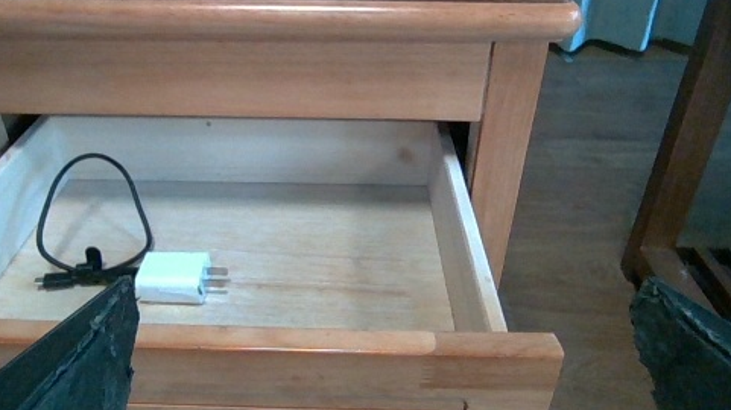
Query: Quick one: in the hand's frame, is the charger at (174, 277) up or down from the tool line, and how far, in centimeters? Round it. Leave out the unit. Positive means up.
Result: -21
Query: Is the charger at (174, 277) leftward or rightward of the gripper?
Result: left
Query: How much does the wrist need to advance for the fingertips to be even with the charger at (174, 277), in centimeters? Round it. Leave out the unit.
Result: 24
